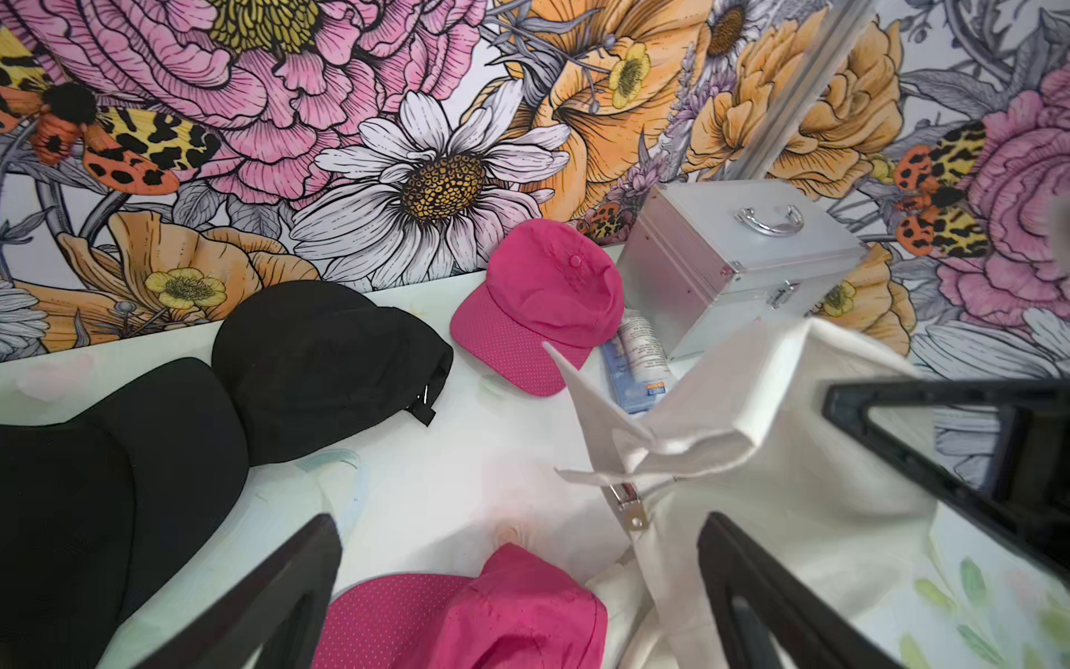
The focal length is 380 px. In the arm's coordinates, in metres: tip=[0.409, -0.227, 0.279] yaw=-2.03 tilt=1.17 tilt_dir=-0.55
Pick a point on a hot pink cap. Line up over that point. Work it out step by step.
Hot pink cap: at (464, 619)
Where the gripper would land: (463, 613)
Error right in the image ~ 0.000 m
Error up in the image ~ -0.003 m
Image right, in the arm's axes = (cos(yaw), sin(yaw)) = (cos(-2.03), sin(-2.03)) = (-0.443, -0.896)
Image up, in the arm's axes = (-sin(yaw), cos(yaw)) = (0.896, -0.443)
Move = error right * image right + error up * image up = 0.000 * (-0.443, -0.896) + (-0.003) * (0.896, -0.443) = (-0.003, 0.001) m
New position = tip + move = (0.409, -0.227) + (-0.003, 0.001) = (0.406, -0.226) m
Distance to move = sqrt((-0.003)**2 + 0.001**2) = 0.003 m
Lined up already (within 0.02 m)? 0.003 < 0.02, so yes
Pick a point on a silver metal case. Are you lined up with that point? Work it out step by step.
Silver metal case: at (740, 254)
Where the gripper would land: (463, 613)
Error right in the image ~ 0.268 m
Error up in the image ~ 0.295 m
Image right, in the arm's axes = (cos(yaw), sin(yaw)) = (cos(-2.03), sin(-2.03)) = (-0.443, -0.896)
Image up, in the arm's axes = (-sin(yaw), cos(yaw)) = (0.896, -0.443)
Move = error right * image right + error up * image up = 0.268 * (-0.443, -0.896) + 0.295 * (0.896, -0.443) = (0.146, -0.371) m
New position = tip + move = (0.409, -0.227) + (0.146, -0.371) = (0.555, -0.598) m
Distance to move = sqrt(0.146**2 + (-0.371)**2) = 0.399 m
Lined up (within 0.02 m)? 0.399 >= 0.02, so no
